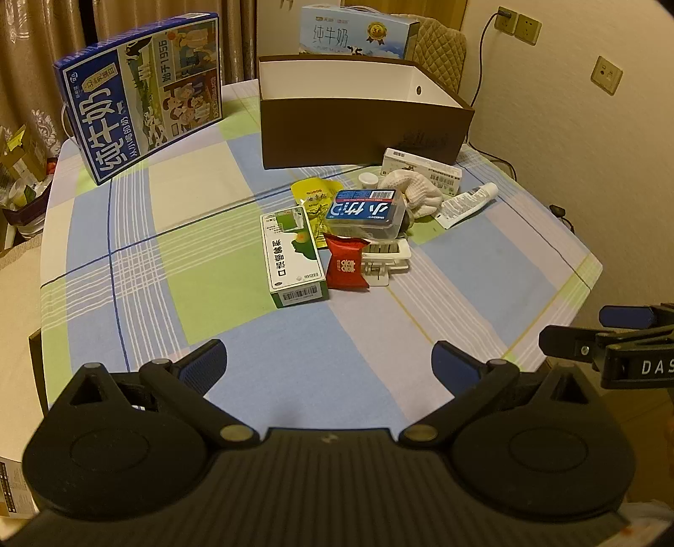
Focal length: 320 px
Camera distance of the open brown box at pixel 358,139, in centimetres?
That's 44.9 centimetres.
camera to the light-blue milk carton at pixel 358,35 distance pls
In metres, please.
Looks like 0.591 metres.
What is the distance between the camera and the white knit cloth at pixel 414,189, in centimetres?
I'd estimate 39.1 centimetres.
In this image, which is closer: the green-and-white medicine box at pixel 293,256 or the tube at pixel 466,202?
The green-and-white medicine box is nearer the lens.
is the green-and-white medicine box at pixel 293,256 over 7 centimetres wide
no
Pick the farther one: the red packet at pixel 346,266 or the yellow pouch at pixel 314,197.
The yellow pouch is more distant.
